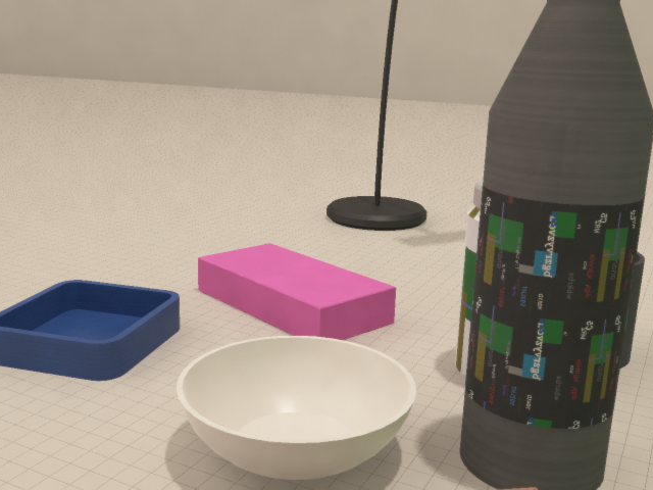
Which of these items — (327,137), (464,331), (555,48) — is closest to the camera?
(555,48)

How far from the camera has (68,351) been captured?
0.483 meters

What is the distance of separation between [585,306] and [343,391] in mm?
159

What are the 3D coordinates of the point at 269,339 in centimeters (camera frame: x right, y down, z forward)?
(-3.5, 5.7, 45.5)

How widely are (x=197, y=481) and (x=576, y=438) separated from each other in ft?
0.621

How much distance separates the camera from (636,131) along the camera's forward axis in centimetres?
32.8

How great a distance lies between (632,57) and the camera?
33.4 centimetres

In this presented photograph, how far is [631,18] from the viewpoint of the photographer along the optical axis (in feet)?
7.997

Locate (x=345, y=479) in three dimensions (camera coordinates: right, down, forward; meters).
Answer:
(0.010, 0.120, 0.385)

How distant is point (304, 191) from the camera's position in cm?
110.1

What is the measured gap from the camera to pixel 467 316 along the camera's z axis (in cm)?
48.5

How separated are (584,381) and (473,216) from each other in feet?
0.477

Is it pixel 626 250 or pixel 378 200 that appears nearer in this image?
pixel 626 250

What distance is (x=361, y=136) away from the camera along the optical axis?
174.7 cm

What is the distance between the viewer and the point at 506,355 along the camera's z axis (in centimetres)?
36.2

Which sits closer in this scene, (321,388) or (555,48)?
(555,48)

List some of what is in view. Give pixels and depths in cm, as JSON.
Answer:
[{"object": "bowl", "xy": [296, 403], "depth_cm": 44.6}, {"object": "box", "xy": [297, 292], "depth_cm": 56.9}, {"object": "tray", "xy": [86, 321], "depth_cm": 57.5}]

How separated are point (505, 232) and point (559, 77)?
7.4 cm
